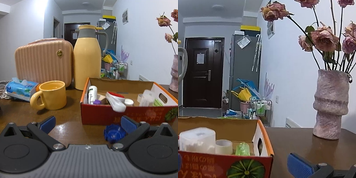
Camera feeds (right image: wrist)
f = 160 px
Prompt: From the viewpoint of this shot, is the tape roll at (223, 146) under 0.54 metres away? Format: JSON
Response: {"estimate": true}

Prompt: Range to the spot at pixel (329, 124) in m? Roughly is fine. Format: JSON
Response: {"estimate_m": 0.54}

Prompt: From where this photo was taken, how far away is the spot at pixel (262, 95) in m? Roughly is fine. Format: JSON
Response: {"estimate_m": 2.69}

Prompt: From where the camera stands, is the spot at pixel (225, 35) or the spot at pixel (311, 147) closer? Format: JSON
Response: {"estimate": "spot at pixel (311, 147)"}

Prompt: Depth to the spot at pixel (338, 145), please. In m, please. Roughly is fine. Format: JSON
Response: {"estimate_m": 0.49}

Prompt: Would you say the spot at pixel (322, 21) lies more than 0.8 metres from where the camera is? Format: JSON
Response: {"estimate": true}

